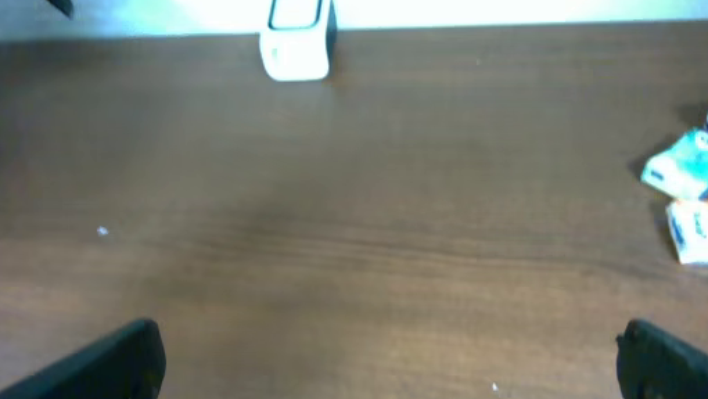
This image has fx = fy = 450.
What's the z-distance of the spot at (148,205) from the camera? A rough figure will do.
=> 509 millimeters
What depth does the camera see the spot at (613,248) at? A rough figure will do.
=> 375 millimeters
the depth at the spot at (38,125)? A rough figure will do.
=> 655 millimeters
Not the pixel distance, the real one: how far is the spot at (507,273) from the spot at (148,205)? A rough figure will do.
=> 383 millimeters
